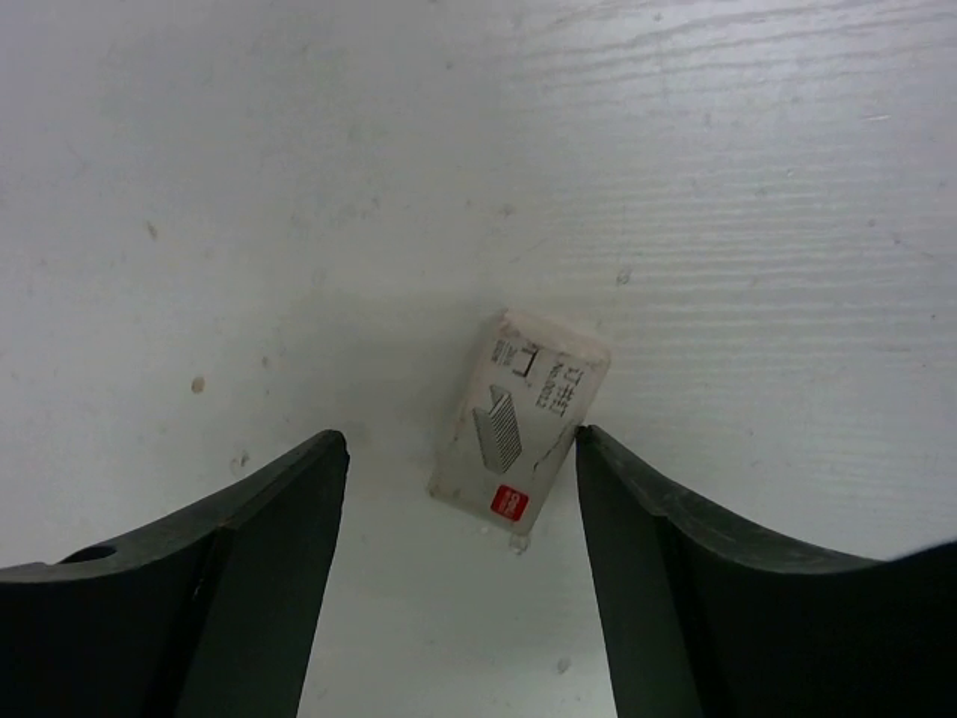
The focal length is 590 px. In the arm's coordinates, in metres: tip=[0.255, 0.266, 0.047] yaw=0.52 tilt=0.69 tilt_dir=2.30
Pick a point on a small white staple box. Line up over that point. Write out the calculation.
Small white staple box: pixel (540, 373)
Going straight down, the gripper lands at: (467, 429)
Gap right in the image ≈ 0.020 m
Gap up in the image ≈ 0.016 m
Image right, in the arm's axes = (cos(yaw), sin(yaw)) = (cos(0.52), sin(0.52)) = (0.868, 0.497)
Image up, in the arm's axes = (-sin(yaw), cos(yaw)) = (-0.497, 0.868)
Move = gap right × image right + gap up × image up = 0.020 × (0.868, 0.497) + 0.016 × (-0.497, 0.868) = (0.009, 0.024) m
Target = tip + move = (0.255, 0.266) + (0.009, 0.024) = (0.264, 0.290) m
Distance to move = √(0.009² + 0.024²) = 0.026 m
Lined up already (within 0.02 m)? 0.026 ≥ 0.02, so no
